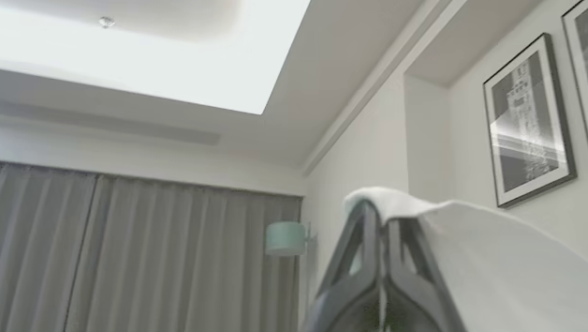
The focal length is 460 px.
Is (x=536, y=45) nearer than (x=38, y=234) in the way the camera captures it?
Yes

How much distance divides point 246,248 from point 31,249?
1427mm

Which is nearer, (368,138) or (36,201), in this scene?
(368,138)

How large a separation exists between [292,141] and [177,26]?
1.204 m

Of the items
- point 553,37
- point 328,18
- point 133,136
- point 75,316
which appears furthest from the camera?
point 133,136

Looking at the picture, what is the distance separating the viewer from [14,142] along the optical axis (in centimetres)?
355.6

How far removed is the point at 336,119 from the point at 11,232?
7.588 ft

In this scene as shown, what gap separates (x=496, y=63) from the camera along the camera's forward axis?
1.951 m

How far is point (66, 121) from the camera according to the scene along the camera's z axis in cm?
356.4

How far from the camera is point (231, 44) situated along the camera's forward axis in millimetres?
2859

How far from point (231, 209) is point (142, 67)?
1.282m

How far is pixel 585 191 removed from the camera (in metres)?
1.373

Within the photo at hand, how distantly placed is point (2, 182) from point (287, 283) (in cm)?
211.9

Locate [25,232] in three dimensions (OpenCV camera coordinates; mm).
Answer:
(-1796, 452, 3410)

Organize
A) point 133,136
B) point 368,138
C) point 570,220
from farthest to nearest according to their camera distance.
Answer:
point 133,136
point 368,138
point 570,220

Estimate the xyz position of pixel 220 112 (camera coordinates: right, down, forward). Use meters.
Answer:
(-0.487, -0.368, 3.276)

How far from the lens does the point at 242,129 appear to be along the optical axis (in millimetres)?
3483

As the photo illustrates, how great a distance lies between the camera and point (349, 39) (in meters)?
2.432

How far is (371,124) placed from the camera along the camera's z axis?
2652mm

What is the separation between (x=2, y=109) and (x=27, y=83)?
47.6 cm

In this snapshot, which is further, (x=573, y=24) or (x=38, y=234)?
(x=38, y=234)

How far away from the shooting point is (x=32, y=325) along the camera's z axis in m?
3.198

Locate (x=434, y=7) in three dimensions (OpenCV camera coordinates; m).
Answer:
(0.627, -0.711, 1.985)
